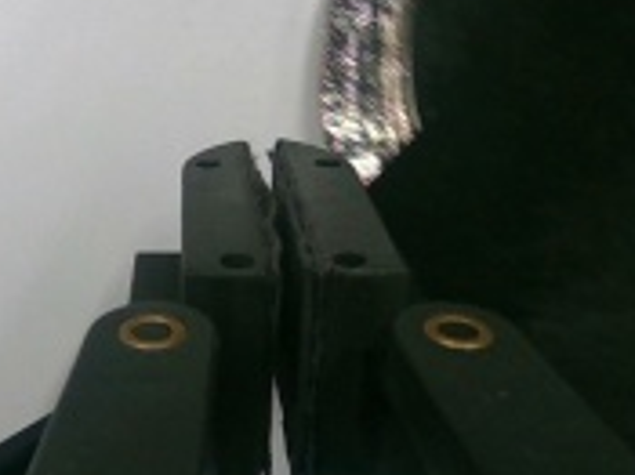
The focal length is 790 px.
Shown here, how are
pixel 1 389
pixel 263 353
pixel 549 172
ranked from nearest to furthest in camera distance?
pixel 263 353
pixel 1 389
pixel 549 172

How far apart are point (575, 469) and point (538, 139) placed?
0.09 meters

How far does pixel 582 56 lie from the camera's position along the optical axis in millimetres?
149

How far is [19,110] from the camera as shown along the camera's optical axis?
143 mm

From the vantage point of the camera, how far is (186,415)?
0.209 ft

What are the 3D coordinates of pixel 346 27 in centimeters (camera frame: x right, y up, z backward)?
(0.5, 4.0, -15.2)

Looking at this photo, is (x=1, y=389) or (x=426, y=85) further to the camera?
(x=426, y=85)

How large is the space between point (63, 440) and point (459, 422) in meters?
0.03

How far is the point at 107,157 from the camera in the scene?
0.14 meters

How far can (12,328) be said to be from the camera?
0.410ft

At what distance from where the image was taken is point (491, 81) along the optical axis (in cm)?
14.7

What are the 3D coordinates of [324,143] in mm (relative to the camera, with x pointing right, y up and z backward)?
(1, 17, -143)

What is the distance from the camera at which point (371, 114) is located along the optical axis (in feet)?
0.48

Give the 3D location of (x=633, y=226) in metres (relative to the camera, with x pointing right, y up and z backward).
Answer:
(0.051, 0.002, -0.138)

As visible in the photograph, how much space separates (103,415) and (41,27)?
11.1 centimetres

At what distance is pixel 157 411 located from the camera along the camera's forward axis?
6.4 centimetres

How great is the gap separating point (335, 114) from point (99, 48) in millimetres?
48

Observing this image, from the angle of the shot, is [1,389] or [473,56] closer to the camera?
[1,389]

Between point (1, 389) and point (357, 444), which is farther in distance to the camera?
point (1, 389)

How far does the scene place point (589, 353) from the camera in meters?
0.12

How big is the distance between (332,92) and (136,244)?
0.151ft

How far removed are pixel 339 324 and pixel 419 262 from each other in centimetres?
4.4

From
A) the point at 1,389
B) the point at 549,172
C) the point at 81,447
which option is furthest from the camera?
the point at 549,172
